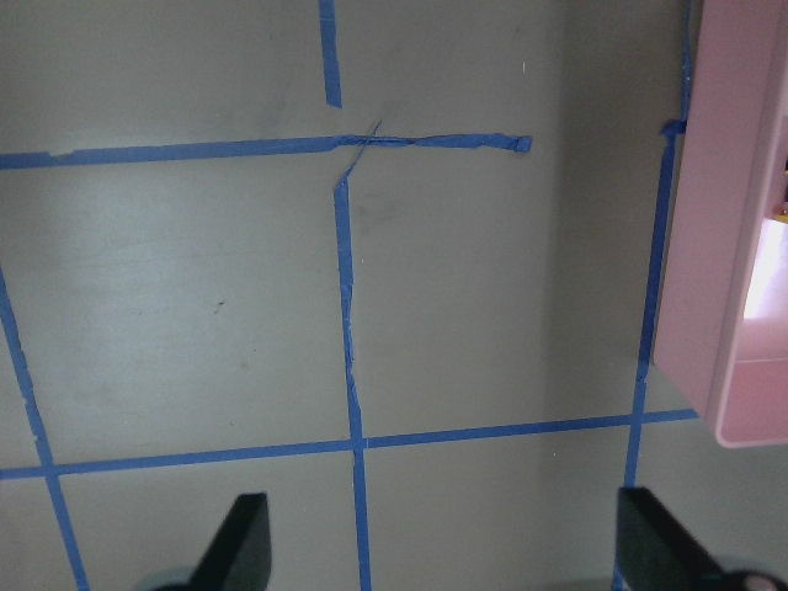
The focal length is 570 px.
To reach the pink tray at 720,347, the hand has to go right.
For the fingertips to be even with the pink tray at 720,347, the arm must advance 21.4 cm.
